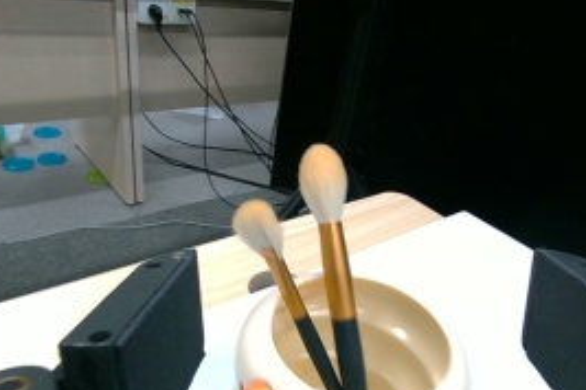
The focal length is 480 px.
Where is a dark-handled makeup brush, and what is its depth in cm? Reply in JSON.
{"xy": [321, 174], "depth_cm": 21.1}
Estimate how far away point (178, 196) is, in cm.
173.8
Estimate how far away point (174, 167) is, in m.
1.916
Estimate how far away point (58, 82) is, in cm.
129.7
